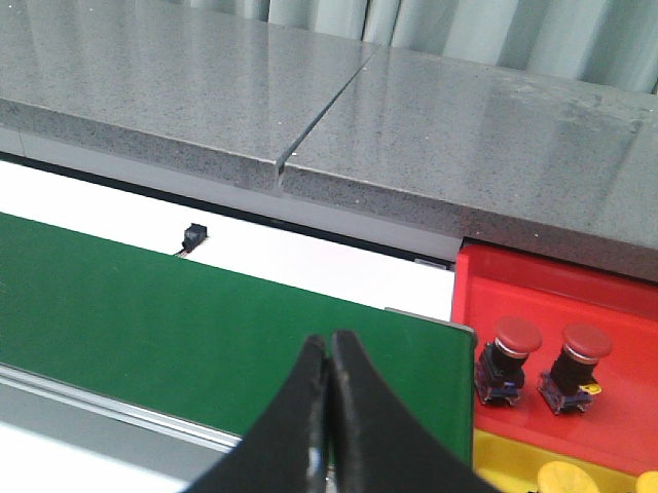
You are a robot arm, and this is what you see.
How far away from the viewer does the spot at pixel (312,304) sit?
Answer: Relative to the camera, the spot at pixel (312,304) sits at a depth of 42.4 cm.
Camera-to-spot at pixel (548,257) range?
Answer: Measured from the camera, the spot at pixel (548,257) is 56.4 cm away.
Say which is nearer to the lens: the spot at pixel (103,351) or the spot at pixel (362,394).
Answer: Between the spot at pixel (103,351) and the spot at pixel (362,394), the one closer to the camera is the spot at pixel (362,394).
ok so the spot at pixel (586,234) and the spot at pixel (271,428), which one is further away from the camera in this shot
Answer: Checking the spot at pixel (586,234) against the spot at pixel (271,428), the farther from the camera turns out to be the spot at pixel (586,234).
